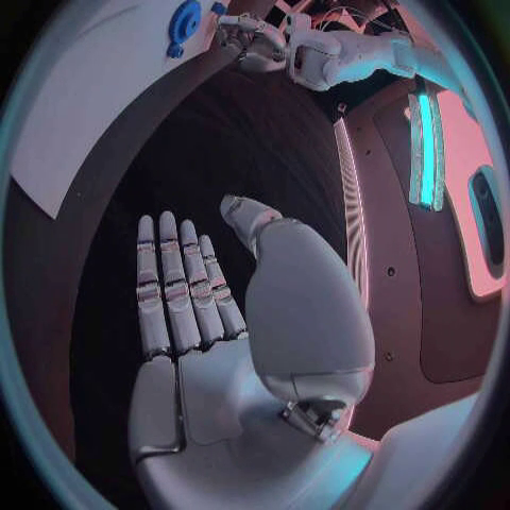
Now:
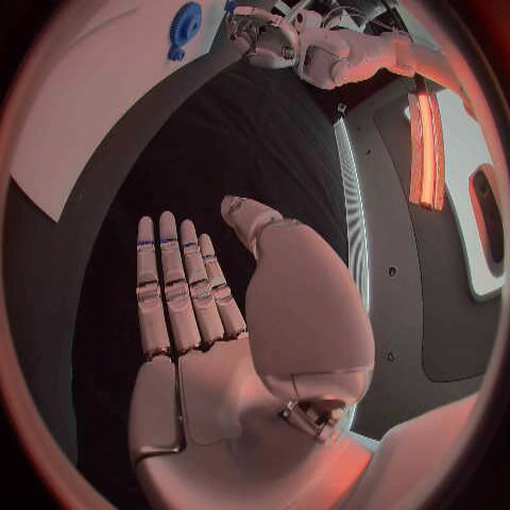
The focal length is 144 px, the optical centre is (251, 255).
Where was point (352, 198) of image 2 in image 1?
[351, 198]
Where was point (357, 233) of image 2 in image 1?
[356, 231]
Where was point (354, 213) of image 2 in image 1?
[353, 213]
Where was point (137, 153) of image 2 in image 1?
[136, 151]
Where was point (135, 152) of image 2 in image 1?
[133, 150]
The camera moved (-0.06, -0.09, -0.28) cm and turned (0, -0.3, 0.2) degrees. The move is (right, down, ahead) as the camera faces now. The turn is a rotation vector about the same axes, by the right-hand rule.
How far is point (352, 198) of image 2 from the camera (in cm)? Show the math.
In image 1: (351, 198)
Lens distortion: too large to triangulate
Depth ~ 134.0 cm
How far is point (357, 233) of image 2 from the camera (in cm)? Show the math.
In image 1: (356, 231)
Lens distortion: too large to triangulate
Depth ~ 121.9 cm
